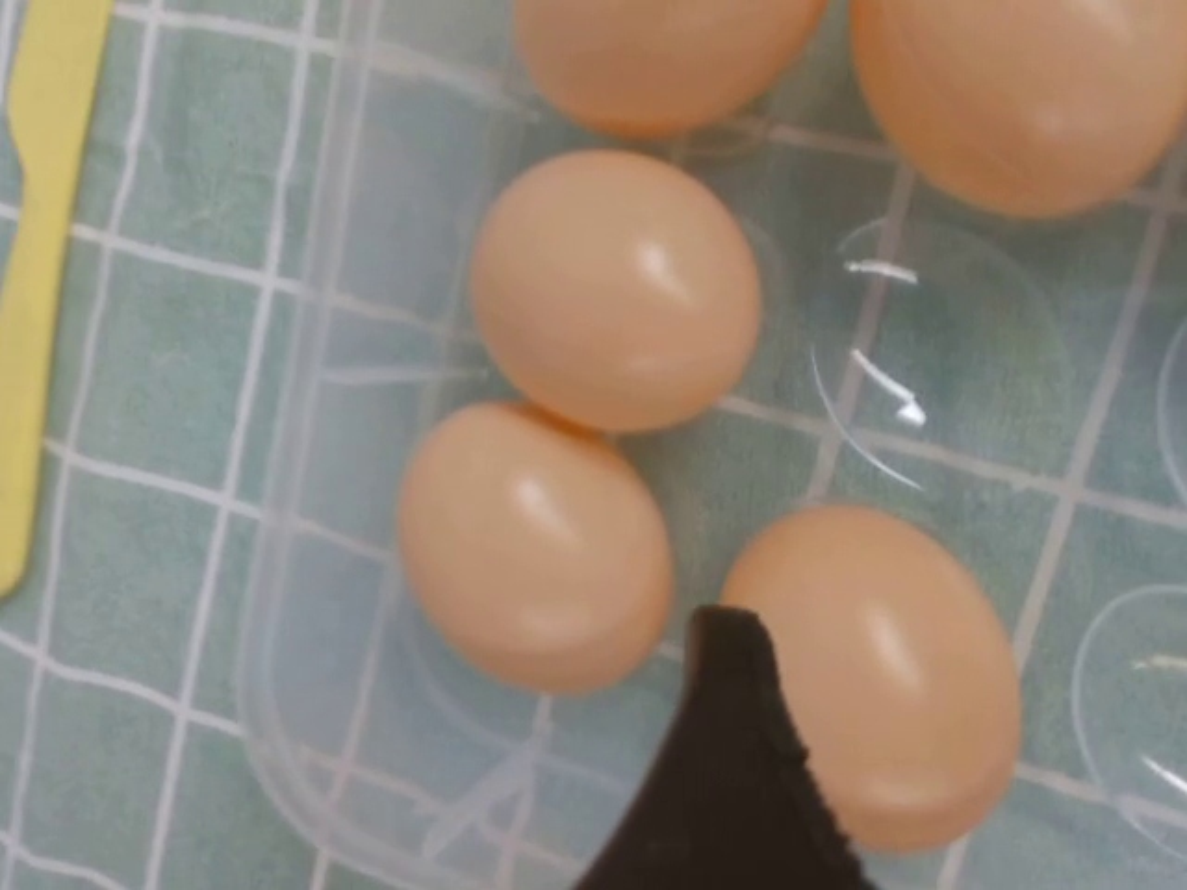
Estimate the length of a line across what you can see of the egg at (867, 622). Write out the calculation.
Physical size: about 5.3 cm
Edge pixels: (811, 510), (971, 828)
Apparent size = sqrt((971 - 811)^2 + (828 - 510)^2) = 356 px
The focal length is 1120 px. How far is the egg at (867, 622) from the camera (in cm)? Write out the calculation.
Depth = focal length * physical size / apparent size = 1120 * 5.3 / 356 = 16.7 cm
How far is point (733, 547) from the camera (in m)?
0.203
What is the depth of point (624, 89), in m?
0.164
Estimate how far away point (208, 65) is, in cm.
23.2
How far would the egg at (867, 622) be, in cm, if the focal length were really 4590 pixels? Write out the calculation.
Depth = focal length * physical size / apparent size = 4590 * 5.3 / 356 = 68.3 cm
